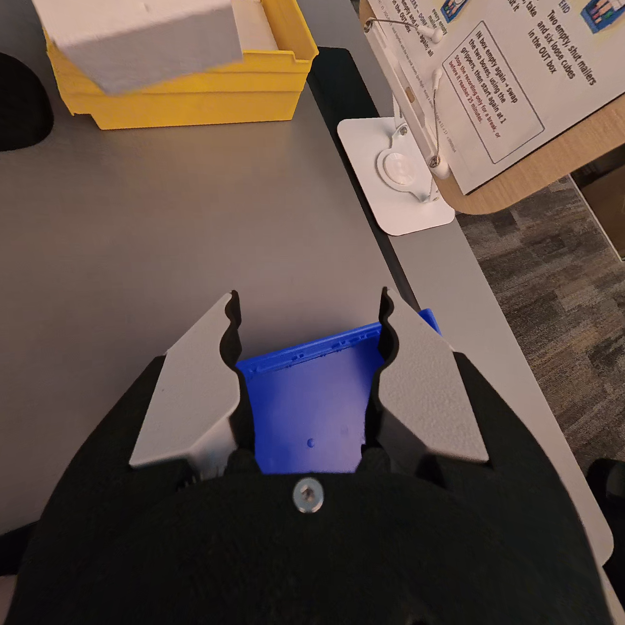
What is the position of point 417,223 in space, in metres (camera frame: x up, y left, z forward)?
(0.149, -0.176, 0.439)

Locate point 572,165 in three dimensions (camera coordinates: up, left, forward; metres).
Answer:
(0.126, -0.223, 0.225)

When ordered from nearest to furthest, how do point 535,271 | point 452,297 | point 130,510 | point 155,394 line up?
point 130,510, point 155,394, point 452,297, point 535,271

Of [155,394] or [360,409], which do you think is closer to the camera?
[155,394]

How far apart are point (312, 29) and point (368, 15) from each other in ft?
0.804

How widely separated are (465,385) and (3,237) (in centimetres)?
43.4

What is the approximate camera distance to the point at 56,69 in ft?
0.843

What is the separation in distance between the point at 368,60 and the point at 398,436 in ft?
2.288

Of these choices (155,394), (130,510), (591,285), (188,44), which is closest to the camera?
(130,510)

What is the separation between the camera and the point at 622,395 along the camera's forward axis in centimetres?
150.5

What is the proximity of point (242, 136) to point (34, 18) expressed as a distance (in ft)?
0.965

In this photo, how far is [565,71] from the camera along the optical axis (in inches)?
8.41

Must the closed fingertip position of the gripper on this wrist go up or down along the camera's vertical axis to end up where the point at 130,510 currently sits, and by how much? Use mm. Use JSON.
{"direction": "down", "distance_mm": 52}

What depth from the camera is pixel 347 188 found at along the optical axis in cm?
42.1

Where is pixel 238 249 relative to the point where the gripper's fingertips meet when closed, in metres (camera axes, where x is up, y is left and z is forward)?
(0.070, 0.096, 0.193)

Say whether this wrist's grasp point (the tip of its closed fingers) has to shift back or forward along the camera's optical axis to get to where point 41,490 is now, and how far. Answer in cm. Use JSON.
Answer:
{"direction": "forward", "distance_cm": 8.3}

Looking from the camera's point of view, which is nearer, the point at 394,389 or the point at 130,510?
the point at 130,510

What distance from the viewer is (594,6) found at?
0.197 meters

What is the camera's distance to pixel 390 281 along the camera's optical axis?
400 millimetres

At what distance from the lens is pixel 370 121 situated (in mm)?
468

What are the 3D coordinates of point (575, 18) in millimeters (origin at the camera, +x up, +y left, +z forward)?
(230, -205, 205)

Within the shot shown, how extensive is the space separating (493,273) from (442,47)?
1.497 m

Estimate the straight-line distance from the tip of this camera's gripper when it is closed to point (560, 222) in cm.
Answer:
241.8

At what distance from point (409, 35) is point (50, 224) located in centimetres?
45.2

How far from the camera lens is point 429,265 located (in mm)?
430

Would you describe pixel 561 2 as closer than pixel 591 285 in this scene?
Yes

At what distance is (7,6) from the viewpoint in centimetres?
34.0
